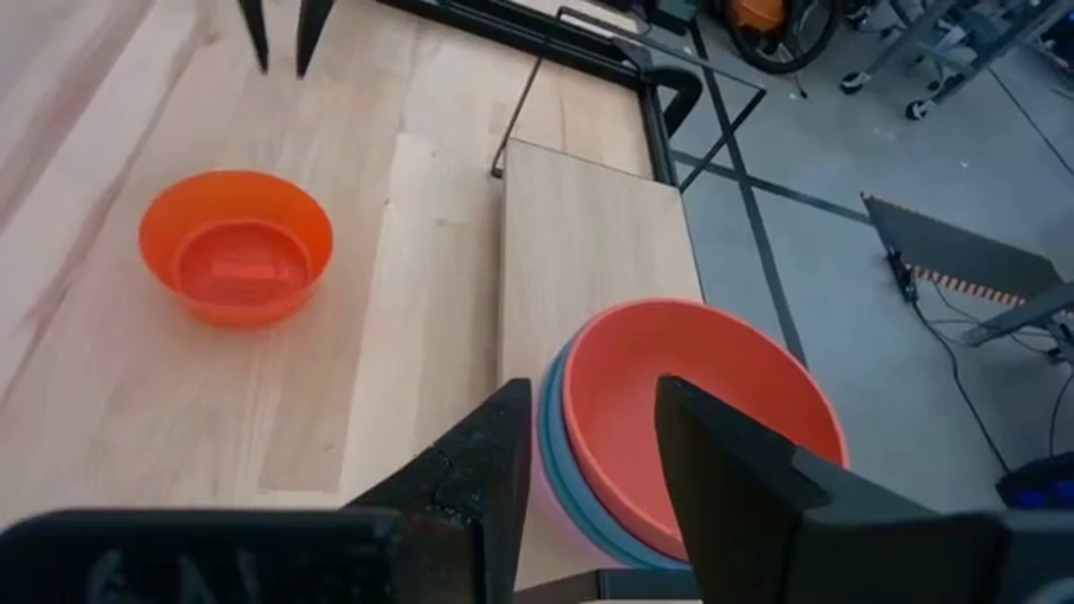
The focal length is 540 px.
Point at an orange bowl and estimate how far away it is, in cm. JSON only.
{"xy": [237, 229], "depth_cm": 41.6}
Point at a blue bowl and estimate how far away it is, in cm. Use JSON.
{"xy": [588, 512], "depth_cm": 24.9}
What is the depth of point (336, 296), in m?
0.422
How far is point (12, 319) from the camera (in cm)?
33.2
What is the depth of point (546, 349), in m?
0.422
